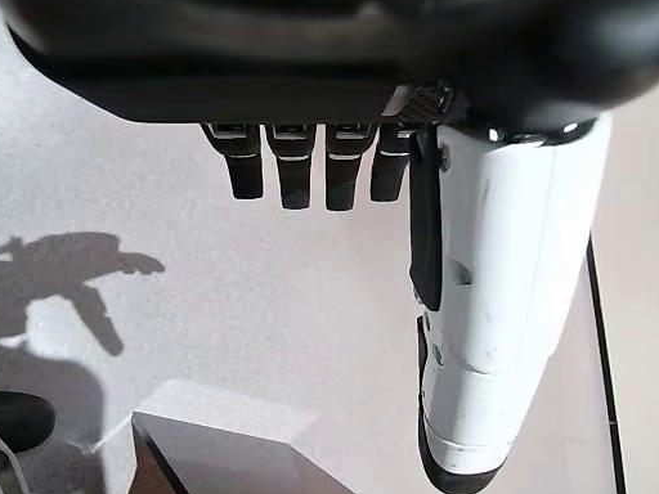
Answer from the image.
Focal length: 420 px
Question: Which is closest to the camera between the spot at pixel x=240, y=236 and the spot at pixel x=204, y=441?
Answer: The spot at pixel x=204, y=441.

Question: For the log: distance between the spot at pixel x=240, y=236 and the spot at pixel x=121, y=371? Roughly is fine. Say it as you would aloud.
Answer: Two hundred eighty-five millimetres.

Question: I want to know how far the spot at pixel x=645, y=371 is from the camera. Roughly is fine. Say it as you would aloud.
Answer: One thousand four hundred ninety-five millimetres.

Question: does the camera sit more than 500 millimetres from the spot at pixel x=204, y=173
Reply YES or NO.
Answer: YES.

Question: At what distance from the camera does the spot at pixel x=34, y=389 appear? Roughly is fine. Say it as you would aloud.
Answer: Five hundred twenty-one millimetres.

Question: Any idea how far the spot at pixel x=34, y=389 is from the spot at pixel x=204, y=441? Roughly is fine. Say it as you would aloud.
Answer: Two hundred twenty-four millimetres.

